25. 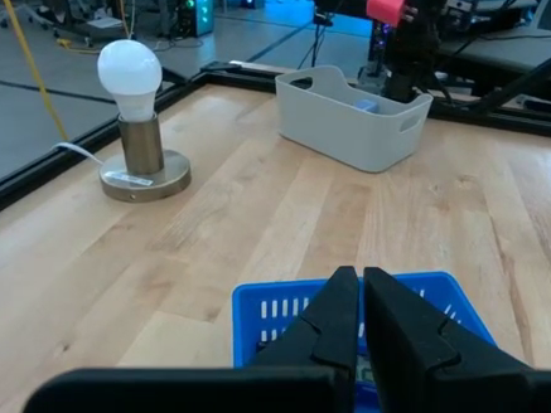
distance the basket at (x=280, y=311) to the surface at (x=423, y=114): 0.398 meters
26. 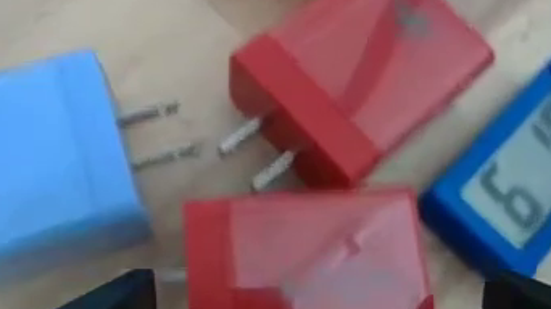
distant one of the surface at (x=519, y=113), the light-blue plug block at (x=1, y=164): The surface at (x=519, y=113)
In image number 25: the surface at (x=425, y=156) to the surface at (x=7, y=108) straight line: 3.190 meters
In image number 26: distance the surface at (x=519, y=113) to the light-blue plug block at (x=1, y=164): 0.134 meters
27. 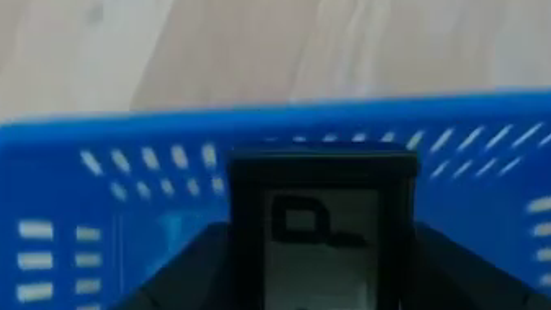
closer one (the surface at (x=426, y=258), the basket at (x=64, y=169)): The surface at (x=426, y=258)
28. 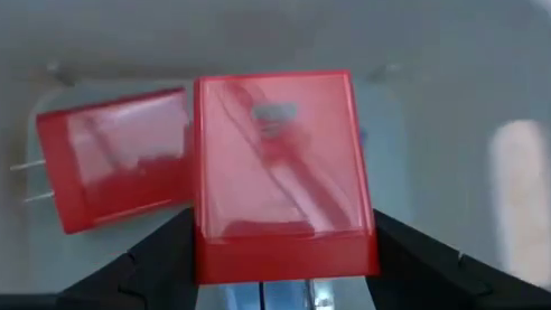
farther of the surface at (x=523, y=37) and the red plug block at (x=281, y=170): The surface at (x=523, y=37)
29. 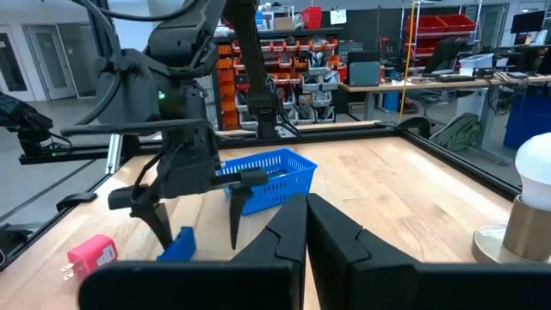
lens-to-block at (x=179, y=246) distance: 0.338 meters
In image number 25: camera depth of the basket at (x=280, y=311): 0.268 meters
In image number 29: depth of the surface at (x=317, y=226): 0.081 meters
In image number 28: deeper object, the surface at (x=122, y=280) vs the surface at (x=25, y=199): The surface at (x=25, y=199)
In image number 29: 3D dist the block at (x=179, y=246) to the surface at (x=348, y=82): 2.101 meters
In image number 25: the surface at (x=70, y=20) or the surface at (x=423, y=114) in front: The surface at (x=423, y=114)
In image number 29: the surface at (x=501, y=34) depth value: 4.027 meters
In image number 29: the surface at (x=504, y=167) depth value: 2.298 meters
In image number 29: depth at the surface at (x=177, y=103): 0.290 meters
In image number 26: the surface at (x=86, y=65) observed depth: 0.124 meters
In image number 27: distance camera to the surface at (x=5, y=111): 0.167 meters
